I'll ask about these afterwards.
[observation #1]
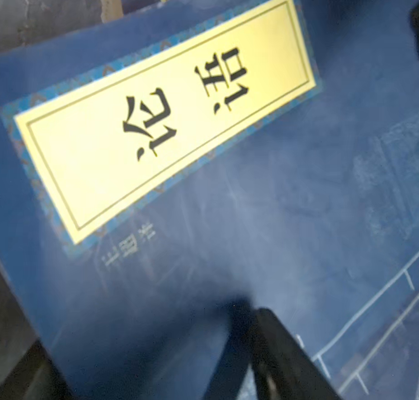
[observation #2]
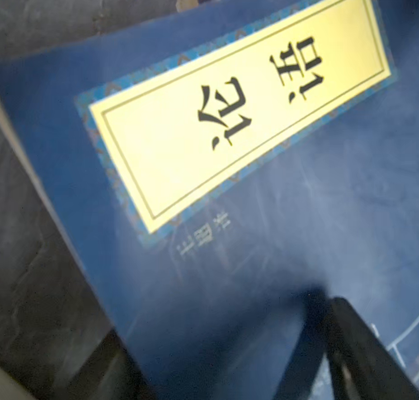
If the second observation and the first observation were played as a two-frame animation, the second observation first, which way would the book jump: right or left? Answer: left
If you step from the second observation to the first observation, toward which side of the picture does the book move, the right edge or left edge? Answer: left edge
